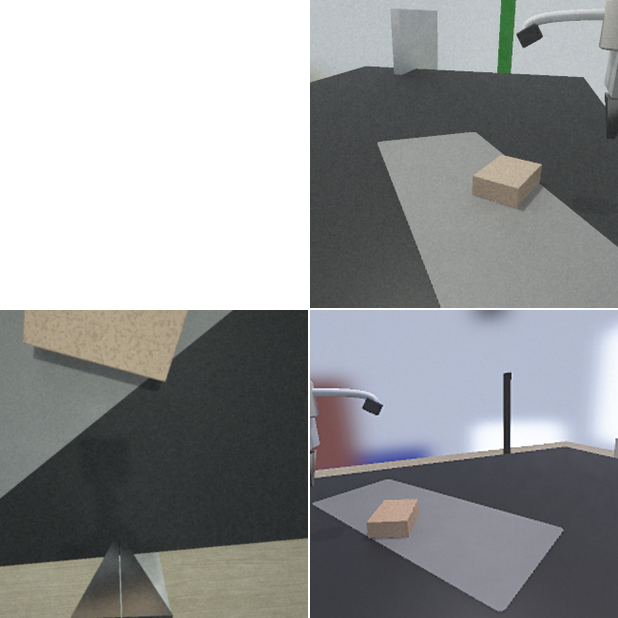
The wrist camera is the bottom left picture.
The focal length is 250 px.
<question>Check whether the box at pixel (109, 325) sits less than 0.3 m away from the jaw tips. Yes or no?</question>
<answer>yes</answer>
